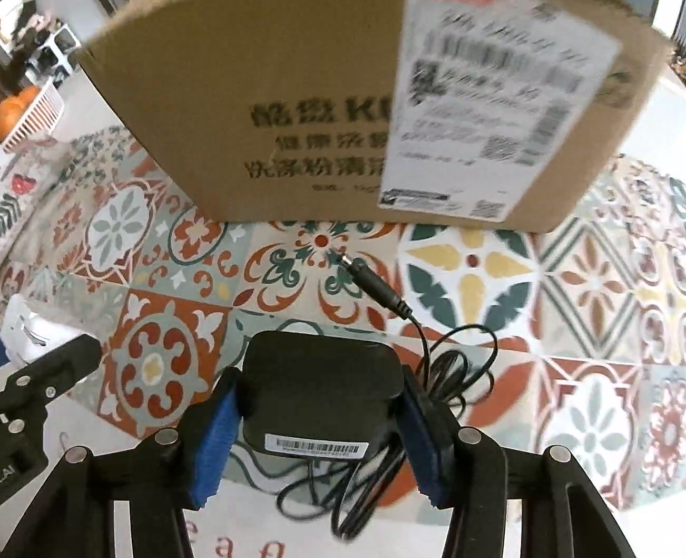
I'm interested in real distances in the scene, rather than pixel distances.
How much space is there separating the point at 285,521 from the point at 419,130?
202mm

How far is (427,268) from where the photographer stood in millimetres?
185

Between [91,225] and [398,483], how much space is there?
0.32 m

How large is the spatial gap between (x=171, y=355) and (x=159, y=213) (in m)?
0.12

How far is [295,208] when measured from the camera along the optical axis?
0.18 m

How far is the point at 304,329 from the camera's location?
0.18 m

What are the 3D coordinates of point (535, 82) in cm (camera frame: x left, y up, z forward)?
(-6.9, 6.9, 8.5)

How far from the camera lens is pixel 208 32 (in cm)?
7.8

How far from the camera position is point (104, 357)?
0.19 m

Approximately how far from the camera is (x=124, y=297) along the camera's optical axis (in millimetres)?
202

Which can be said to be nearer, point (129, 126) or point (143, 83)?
point (143, 83)

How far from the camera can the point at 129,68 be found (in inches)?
3.42

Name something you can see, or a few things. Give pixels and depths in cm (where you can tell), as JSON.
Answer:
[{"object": "black power adapter", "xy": [320, 396], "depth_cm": 9.3}, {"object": "cardboard box", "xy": [339, 85], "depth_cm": 10.2}, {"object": "white adapter", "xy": [28, 330]}, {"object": "barrel plug", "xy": [373, 286], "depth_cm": 12.8}]

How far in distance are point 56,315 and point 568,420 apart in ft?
1.30

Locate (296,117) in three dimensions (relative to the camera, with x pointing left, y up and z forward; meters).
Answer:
(0.018, 0.065, 0.118)

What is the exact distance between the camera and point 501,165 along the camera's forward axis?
5.12 inches

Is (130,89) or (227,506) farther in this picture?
(227,506)

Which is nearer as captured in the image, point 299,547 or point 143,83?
point 143,83
